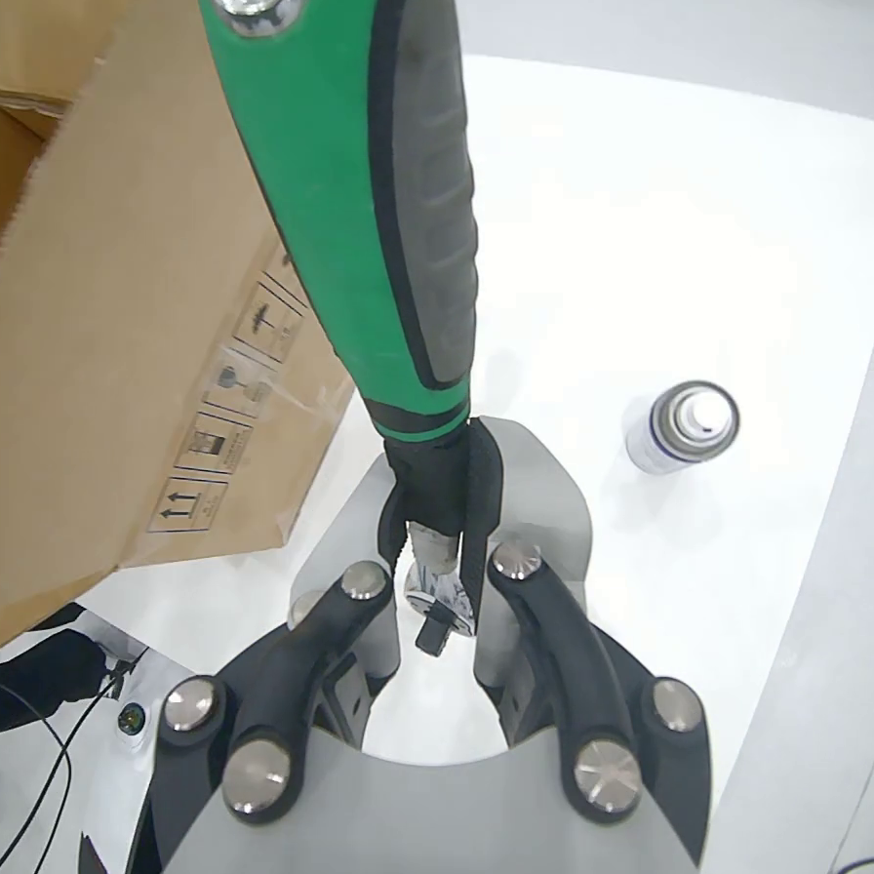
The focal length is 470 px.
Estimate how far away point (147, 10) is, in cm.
13.4
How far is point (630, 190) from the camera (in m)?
0.365
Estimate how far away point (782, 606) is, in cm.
30.8
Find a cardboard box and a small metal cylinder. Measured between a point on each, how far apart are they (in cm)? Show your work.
Cardboard box: pixel (141, 391), depth ~ 20.1 cm
Small metal cylinder: pixel (692, 420), depth ~ 23.6 cm
Difference across the image ~ 25.5 cm
Depth difference = 23.6 - 20.1 = 3.5 cm
Distance = sqrt(difference across the image**2 + depth difference**2) = sqrt(25.5**2 + 3.5**2) = 25.7 cm
